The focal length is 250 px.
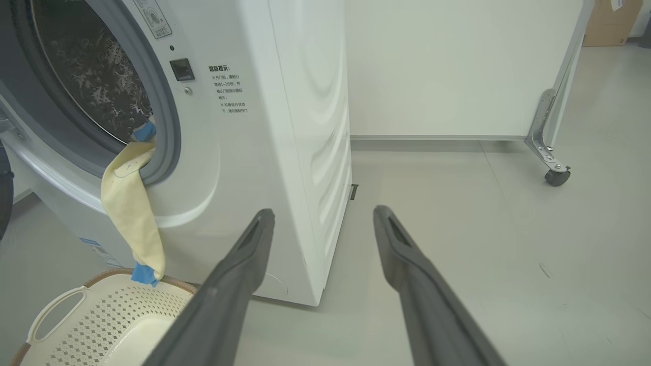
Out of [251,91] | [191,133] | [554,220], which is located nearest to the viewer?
[251,91]

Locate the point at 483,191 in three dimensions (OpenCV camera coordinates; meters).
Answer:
(0.452, 0.029, 0.715)

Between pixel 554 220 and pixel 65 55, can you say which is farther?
pixel 554 220

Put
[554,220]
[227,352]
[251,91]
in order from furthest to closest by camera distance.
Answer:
[554,220]
[251,91]
[227,352]

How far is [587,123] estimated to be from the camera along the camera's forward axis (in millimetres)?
916

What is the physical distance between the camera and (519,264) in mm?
534

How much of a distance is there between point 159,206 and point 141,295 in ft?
0.716

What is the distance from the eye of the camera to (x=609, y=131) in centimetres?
86.1

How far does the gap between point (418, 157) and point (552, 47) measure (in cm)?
46.3

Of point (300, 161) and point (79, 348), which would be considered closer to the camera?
point (300, 161)

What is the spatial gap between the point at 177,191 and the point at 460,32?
0.776m

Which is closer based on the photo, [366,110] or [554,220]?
[554,220]

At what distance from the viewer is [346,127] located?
0.636 m

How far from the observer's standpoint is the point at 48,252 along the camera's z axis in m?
0.732

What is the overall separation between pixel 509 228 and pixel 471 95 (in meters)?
0.404

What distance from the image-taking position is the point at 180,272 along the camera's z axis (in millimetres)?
536

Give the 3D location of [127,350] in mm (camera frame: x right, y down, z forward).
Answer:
(-394, 338, 483)

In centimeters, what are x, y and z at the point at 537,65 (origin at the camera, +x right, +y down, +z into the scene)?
(59.6, -32.8, 68.9)

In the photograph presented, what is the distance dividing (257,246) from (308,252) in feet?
1.103

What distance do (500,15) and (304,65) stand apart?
633 mm

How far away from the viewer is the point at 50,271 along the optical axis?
0.671 metres

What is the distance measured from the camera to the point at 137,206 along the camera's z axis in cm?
38.9

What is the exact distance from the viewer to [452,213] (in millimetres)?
668
